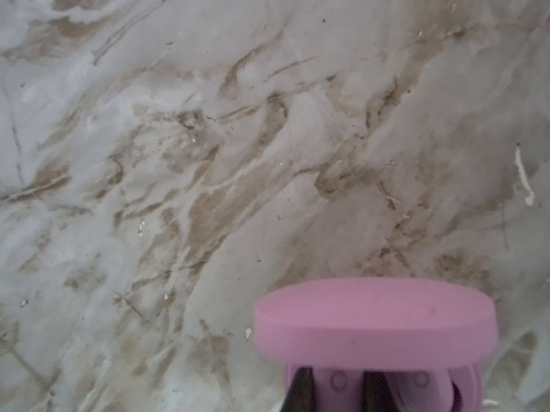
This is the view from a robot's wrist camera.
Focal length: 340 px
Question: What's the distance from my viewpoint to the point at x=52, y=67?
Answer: About 16.7 cm

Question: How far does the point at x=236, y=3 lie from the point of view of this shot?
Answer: About 13.6 cm

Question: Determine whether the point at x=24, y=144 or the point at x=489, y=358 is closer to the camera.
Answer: The point at x=489, y=358

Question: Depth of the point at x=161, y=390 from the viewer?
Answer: About 14.6 cm

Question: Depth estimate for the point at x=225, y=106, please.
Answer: About 13.7 cm

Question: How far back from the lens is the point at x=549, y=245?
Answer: About 9.6 cm

